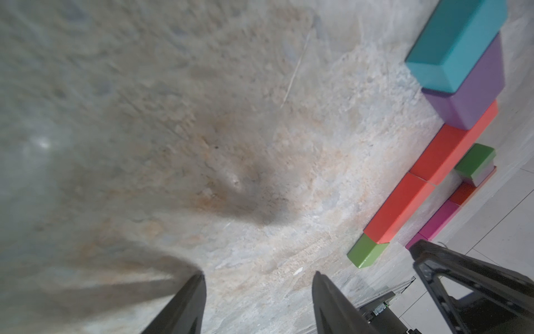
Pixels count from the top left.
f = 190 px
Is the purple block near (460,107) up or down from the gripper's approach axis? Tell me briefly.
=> Go up.
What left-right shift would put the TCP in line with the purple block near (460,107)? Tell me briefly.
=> Maybe 10.7 cm right.
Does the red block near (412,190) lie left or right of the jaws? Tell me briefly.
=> right
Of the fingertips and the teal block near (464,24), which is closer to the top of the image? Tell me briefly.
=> The teal block near (464,24) is nearer the top of the image than the fingertips.
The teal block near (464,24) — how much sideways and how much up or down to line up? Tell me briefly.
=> The offset is 7.5 cm right and 10.3 cm up.
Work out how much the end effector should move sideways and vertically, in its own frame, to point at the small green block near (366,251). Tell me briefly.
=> Shift 9.5 cm right and 4.5 cm down.
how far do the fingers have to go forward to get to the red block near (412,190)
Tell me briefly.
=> 6.1 cm.
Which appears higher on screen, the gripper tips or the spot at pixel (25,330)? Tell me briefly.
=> In the image, the gripper tips appear higher than the spot at pixel (25,330).
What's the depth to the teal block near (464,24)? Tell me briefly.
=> About 6.9 cm.
